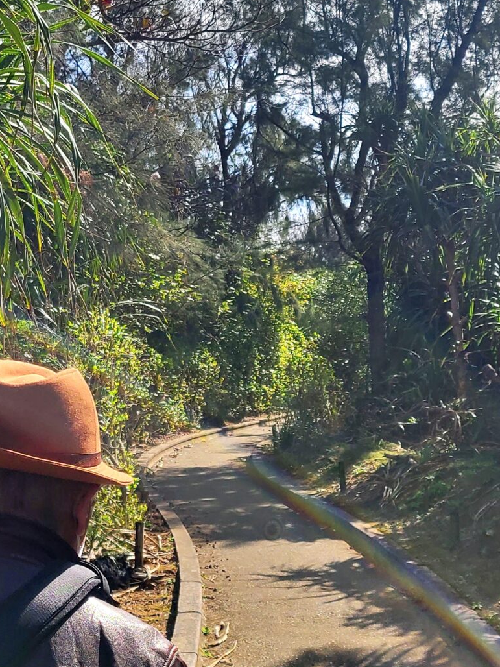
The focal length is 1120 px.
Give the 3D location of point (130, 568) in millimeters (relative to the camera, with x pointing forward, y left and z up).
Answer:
(8086, 848, -1661)

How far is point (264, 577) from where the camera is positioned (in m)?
8.76

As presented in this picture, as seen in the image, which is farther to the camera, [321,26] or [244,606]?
[321,26]

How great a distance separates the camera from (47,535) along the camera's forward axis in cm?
164

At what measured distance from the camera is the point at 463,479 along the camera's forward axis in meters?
10.0

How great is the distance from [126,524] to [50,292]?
2543 millimetres

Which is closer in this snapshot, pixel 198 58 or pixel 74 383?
pixel 74 383

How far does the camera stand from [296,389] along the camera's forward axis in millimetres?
18242

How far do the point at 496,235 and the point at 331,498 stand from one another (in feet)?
11.5

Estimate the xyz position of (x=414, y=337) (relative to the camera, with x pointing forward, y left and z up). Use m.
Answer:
(15.46, -2.27, -0.05)

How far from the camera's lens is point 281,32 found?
730 inches

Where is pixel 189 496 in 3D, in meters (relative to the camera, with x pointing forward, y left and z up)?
(12.36, 0.67, -1.76)

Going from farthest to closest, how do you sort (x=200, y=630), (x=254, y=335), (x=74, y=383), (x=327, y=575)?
(x=254, y=335) → (x=327, y=575) → (x=200, y=630) → (x=74, y=383)

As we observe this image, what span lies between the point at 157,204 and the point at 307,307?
9.18 meters

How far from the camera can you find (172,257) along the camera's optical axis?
14132 mm

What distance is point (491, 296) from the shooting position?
468 inches

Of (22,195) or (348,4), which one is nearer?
(22,195)

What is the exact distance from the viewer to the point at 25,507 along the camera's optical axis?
1.65 metres

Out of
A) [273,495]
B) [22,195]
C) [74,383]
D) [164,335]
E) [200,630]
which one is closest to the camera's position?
[74,383]

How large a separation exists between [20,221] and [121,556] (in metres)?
4.18

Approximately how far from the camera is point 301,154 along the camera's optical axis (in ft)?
64.4

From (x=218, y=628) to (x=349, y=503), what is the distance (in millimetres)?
4314

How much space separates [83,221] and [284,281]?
65.7 feet
